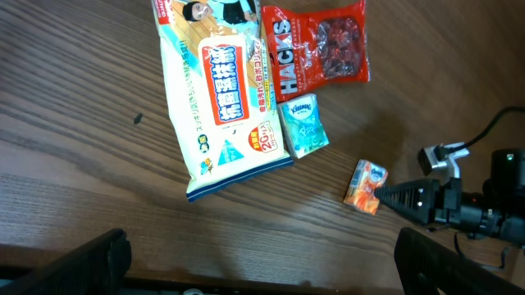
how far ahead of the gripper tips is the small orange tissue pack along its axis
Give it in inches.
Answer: Approximately 11.1 in.
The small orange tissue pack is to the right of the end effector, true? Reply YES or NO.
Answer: YES.
